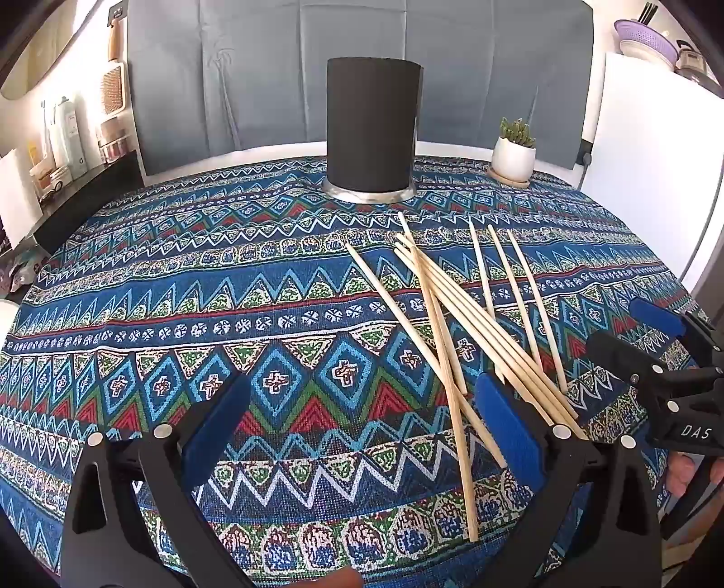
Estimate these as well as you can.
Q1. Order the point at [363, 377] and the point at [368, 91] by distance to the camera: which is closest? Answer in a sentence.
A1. The point at [363, 377] is closer to the camera.

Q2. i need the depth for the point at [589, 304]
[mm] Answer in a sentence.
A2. I'd estimate 191 mm.

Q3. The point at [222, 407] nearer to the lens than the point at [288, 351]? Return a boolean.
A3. true

